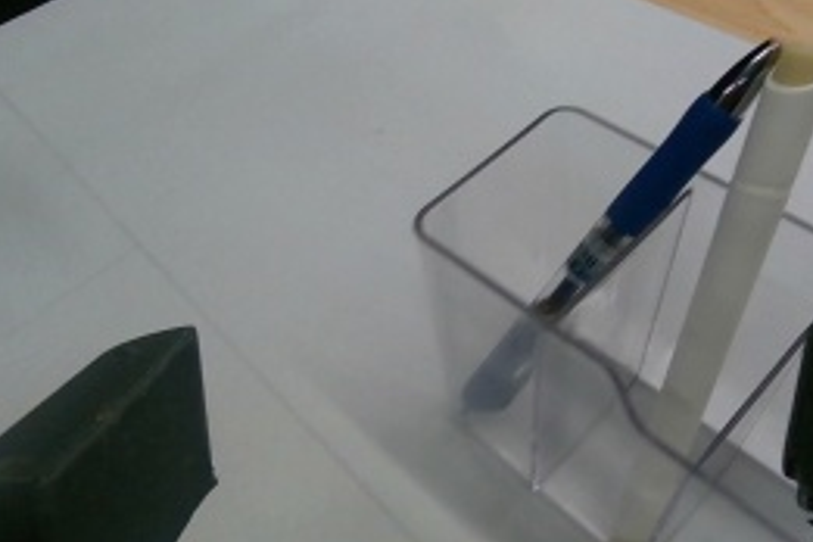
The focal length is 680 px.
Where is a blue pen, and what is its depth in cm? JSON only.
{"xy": [714, 116], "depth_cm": 15.0}
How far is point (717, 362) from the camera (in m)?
0.18
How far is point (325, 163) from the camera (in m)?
0.33
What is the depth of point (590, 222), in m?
0.20
